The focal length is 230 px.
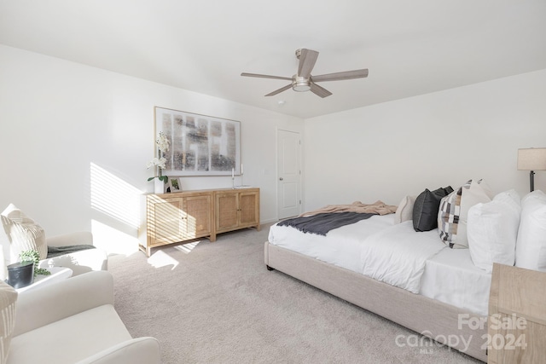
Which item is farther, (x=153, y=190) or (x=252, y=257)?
(x=153, y=190)

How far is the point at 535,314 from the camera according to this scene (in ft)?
2.62

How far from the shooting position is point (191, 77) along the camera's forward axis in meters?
3.45

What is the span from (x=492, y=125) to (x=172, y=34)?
4.58 meters

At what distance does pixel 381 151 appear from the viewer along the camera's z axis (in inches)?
185

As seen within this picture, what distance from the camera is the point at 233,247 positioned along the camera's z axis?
362cm

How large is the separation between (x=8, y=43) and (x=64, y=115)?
0.84m

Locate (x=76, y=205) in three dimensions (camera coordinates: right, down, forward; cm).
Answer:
(-258, 31, 304)

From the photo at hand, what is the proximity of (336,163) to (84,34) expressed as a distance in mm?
4701

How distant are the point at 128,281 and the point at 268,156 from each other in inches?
139

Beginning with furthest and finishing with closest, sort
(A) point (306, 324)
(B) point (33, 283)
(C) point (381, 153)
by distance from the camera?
1. (C) point (381, 153)
2. (A) point (306, 324)
3. (B) point (33, 283)

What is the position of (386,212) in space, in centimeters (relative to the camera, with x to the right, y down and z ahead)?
(155, 42, 318)

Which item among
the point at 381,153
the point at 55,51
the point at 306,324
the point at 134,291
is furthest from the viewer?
the point at 381,153

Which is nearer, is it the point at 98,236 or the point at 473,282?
the point at 473,282

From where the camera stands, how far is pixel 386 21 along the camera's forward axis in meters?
2.18

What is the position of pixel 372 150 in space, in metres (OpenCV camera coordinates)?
(2.07, -0.66, 4.84)

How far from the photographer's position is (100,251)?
1953 mm

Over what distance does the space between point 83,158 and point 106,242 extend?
3.89 ft

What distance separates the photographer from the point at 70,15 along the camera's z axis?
213 cm

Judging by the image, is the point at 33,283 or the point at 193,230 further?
the point at 193,230

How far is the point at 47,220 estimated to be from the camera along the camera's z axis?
2852 millimetres

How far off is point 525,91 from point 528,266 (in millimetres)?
3499

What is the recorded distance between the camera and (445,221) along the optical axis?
1.94 meters
